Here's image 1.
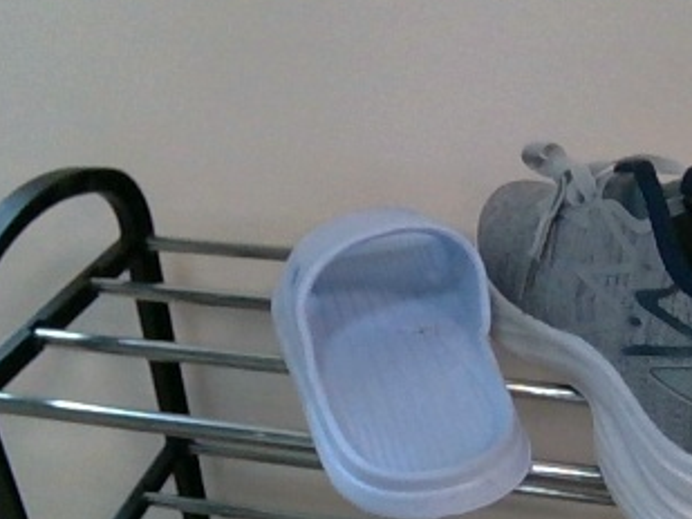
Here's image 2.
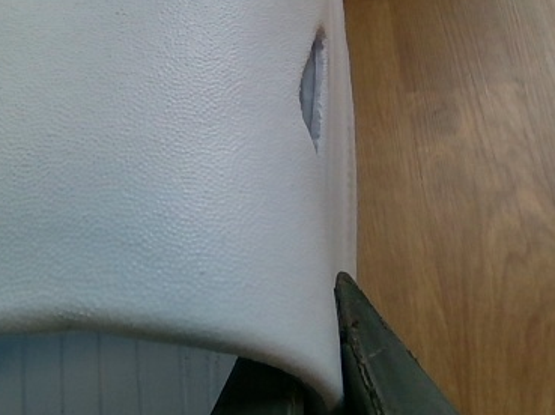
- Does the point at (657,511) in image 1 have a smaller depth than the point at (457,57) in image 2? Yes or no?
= Yes
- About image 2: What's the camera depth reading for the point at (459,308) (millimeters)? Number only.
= 500
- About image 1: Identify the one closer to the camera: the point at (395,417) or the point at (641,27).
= point at (395,417)
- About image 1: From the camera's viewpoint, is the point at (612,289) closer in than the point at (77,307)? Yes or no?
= Yes
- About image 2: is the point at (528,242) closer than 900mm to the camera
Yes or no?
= Yes
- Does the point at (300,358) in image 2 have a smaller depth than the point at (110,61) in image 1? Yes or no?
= Yes
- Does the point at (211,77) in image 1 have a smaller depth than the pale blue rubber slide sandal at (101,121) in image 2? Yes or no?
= No
